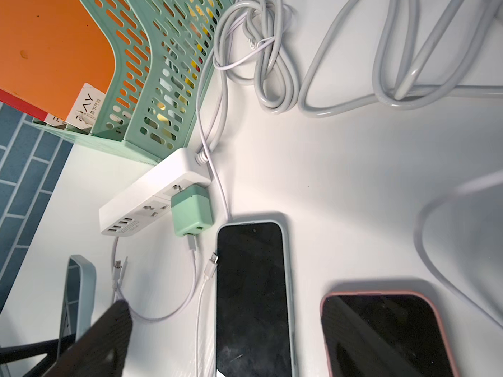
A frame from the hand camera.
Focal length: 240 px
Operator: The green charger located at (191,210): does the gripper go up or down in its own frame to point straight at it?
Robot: To aim directly at the green charger located at (191,210), the end effector must shift, in its own frame, down.
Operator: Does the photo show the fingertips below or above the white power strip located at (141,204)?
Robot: The fingertips appear below the white power strip located at (141,204) in the photo.
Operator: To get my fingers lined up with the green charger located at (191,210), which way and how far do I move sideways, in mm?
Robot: About 30 mm left, I think.
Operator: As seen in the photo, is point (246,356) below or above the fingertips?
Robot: In the photo, point (246,356) is below the fingertips.
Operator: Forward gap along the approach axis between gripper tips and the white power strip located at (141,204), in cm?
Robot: 17.4 cm forward.
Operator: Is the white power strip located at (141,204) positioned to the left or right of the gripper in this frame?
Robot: Pretty sure it's left.
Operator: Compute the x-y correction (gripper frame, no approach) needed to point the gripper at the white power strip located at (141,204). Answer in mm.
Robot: The gripper should go 92 mm left and 75 mm down.
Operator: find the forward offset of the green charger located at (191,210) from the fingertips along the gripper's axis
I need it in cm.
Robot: Something like 15.0 cm.
